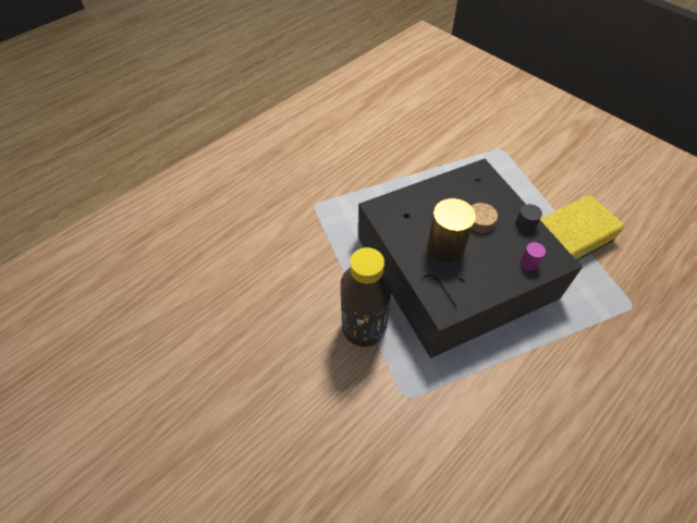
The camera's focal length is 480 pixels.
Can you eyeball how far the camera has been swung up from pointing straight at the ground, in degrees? 35
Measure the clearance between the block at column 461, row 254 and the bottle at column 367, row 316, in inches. 0.8
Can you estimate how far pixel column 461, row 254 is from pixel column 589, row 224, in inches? 7.4
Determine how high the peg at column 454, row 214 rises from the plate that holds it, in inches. 2.1
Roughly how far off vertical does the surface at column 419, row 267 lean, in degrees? 90
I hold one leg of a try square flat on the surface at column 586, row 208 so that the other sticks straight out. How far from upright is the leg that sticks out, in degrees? 0
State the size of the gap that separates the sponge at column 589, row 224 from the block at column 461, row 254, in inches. 0.8
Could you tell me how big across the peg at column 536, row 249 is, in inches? 0.7
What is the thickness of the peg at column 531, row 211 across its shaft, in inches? 0.9
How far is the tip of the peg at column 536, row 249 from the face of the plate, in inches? 1.0
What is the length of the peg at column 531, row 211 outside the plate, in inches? 0.8
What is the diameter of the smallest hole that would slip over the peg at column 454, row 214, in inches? 1.6
